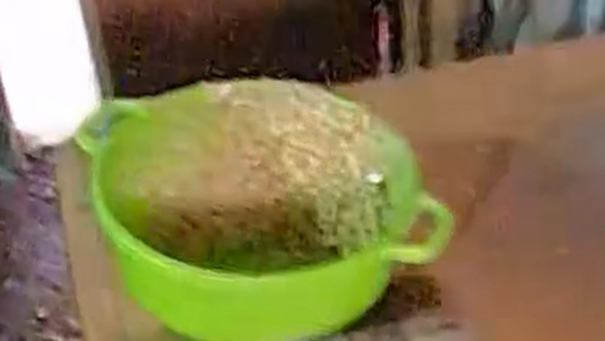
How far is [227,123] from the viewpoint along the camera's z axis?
0.77 meters

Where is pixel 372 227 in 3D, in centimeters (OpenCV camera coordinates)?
(4.9, 4.0, 74.2)

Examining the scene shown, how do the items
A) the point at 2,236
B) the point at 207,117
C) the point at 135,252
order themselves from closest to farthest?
the point at 135,252, the point at 207,117, the point at 2,236

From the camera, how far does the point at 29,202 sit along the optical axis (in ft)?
7.04

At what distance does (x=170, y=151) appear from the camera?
30.20 inches

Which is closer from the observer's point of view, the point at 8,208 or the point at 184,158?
the point at 184,158

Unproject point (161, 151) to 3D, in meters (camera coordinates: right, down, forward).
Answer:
(-0.101, -0.014, 0.765)

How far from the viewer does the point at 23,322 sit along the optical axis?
2002mm

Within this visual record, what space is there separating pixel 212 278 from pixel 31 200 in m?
1.62

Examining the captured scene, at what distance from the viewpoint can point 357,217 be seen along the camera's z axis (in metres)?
0.75

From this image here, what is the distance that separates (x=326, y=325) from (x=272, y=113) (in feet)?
0.57

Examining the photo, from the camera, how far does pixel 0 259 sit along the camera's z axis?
2097mm

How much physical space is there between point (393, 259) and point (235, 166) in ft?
0.60

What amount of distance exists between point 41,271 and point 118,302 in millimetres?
1455

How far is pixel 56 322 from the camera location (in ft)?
6.44

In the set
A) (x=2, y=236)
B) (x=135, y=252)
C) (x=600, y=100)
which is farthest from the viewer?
(x=2, y=236)

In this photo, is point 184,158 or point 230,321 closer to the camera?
point 230,321

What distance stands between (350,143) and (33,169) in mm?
1552

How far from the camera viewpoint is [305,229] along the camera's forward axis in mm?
767

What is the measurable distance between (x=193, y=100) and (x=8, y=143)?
1490 mm

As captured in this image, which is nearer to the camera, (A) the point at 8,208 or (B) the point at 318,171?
(B) the point at 318,171

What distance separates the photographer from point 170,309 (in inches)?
26.01

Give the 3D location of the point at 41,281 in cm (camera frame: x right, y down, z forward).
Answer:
(-50.6, 21.4, 207.7)
